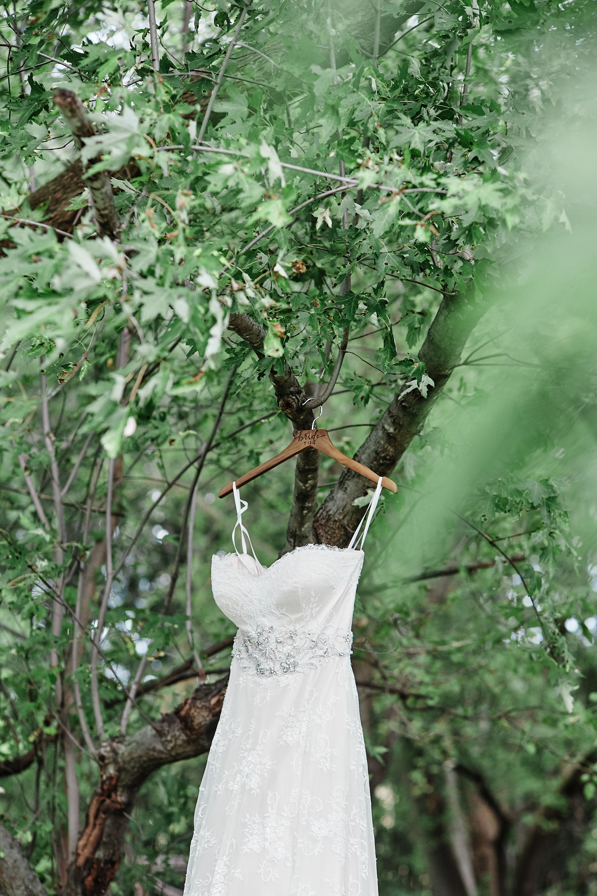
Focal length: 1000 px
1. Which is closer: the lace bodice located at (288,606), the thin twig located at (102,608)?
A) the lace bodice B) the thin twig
A
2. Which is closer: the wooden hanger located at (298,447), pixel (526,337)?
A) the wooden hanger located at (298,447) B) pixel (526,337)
B
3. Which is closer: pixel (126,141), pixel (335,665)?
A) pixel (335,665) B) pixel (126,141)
B
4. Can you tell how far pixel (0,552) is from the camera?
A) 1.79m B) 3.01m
B
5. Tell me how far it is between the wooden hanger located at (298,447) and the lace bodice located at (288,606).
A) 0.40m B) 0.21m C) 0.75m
A
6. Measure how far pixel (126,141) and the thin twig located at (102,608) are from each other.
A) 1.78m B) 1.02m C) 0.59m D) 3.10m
A
